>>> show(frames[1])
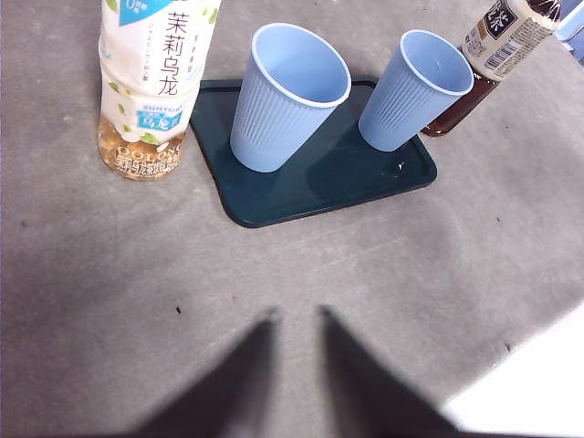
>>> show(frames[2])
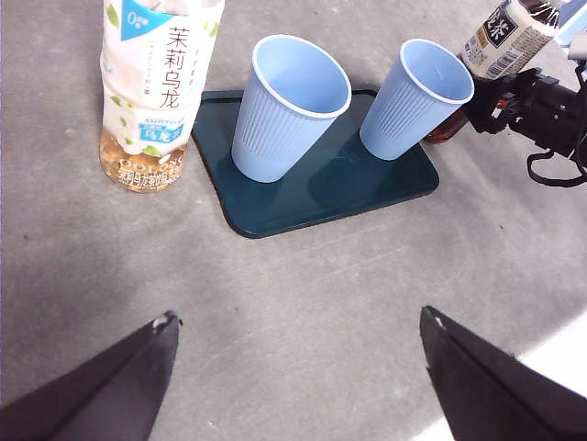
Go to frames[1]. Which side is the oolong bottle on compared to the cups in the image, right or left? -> Left.
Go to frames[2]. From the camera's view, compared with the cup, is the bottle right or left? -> Left.
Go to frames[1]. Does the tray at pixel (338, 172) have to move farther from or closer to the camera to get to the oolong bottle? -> Closer.
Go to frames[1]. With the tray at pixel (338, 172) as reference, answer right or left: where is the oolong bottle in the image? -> Left.
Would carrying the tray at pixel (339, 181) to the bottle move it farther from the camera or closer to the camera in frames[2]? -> Closer.
